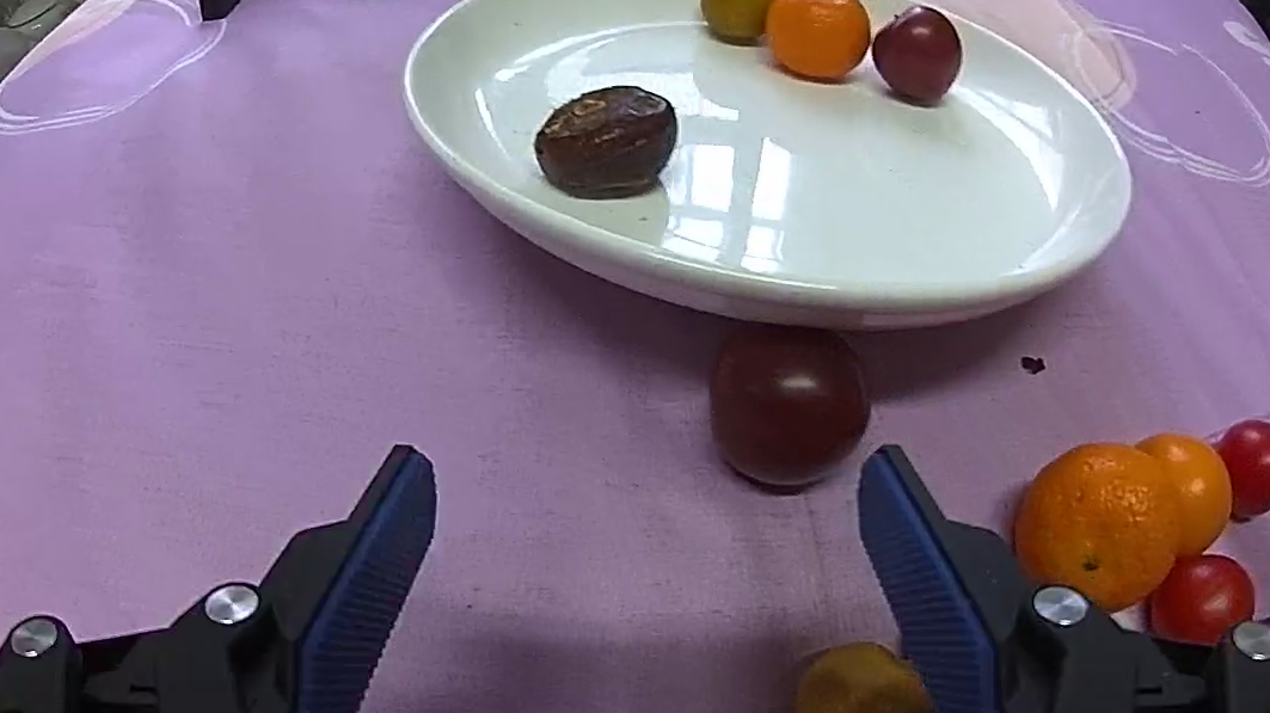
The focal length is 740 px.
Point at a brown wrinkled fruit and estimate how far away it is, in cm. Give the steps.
Pixel: (606, 139)
Edges: (533, 142), (676, 142)
Span in pixels = 676 - 533 = 143 px
Real span: about 4.3 cm
Distance = focal length * real span / span in pixels = 740 * 4.3 / 143 = 22.3 cm
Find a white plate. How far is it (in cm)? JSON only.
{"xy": [1013, 251], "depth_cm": 23.1}
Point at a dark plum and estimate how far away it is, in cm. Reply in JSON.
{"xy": [916, 53], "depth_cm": 28.1}
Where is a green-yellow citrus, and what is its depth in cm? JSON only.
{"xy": [740, 0], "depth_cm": 30.5}
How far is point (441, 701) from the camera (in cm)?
13.8
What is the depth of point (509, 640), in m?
0.149
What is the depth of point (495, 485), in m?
0.176
